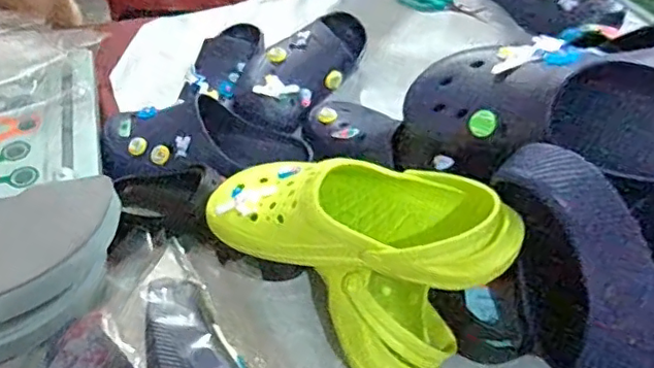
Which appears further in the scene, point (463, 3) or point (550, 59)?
point (463, 3)

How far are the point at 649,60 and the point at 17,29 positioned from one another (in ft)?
2.900

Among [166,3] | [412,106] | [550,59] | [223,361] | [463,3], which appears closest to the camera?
[223,361]

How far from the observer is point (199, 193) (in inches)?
25.38

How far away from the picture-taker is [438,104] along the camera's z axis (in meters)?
0.627

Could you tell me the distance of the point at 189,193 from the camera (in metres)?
0.657

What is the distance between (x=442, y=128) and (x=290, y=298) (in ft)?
0.757

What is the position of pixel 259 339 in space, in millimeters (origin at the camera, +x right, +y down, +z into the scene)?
(-72, 163, 604)

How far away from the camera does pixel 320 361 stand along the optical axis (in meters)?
0.611

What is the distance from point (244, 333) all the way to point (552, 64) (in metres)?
0.375

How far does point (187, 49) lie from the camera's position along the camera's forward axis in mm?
988

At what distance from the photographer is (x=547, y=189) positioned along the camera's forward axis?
1.715ft

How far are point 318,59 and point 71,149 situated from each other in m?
0.352

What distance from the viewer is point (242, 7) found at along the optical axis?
108.9cm

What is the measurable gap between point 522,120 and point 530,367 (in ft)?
0.811

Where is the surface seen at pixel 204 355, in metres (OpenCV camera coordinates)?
(-0.102, 0.143, 0.472)

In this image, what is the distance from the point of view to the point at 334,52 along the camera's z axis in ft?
2.736

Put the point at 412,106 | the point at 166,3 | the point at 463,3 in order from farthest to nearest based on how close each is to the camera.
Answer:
the point at 166,3 > the point at 463,3 > the point at 412,106

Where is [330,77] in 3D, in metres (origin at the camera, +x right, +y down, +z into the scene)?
(-0.003, -0.141, 0.830)

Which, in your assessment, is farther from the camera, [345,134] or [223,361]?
[345,134]

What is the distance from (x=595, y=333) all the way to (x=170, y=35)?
0.780m

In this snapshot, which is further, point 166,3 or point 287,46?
point 166,3

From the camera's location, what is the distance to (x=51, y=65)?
818 mm
